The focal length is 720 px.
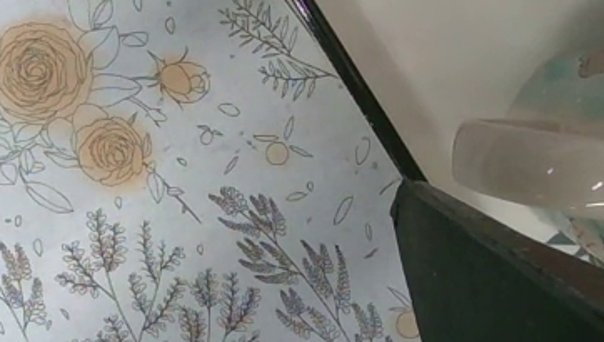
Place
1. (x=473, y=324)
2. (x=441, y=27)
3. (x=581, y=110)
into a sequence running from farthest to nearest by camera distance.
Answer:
(x=441, y=27) > (x=581, y=110) > (x=473, y=324)

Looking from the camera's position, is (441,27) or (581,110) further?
(441,27)

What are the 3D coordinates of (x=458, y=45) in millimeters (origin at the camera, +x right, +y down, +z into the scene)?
(59, -49, 287)

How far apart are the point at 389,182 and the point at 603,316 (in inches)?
8.29

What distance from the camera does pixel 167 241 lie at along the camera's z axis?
0.286 metres

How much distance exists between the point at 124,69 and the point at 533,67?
159 mm

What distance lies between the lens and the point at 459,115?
29.3 centimetres

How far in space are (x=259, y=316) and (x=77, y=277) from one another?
0.245 ft

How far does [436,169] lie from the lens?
0.967ft

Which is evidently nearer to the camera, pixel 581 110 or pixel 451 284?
pixel 451 284

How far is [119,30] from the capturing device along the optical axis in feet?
0.877

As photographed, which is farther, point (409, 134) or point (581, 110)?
point (409, 134)

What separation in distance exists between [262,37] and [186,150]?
53mm

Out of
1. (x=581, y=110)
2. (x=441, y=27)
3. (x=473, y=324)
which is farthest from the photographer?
(x=441, y=27)

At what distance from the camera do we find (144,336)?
0.956ft

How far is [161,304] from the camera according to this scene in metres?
0.290

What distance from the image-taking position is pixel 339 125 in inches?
11.34

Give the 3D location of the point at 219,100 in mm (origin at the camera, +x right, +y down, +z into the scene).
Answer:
(-33, -27, 279)

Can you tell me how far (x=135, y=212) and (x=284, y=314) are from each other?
0.239 ft

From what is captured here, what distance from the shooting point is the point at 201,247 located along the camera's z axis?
288mm

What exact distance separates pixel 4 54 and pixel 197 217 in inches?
3.89

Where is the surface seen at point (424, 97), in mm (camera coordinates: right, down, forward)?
(46, -29, 289)

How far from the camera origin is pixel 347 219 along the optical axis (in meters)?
0.296
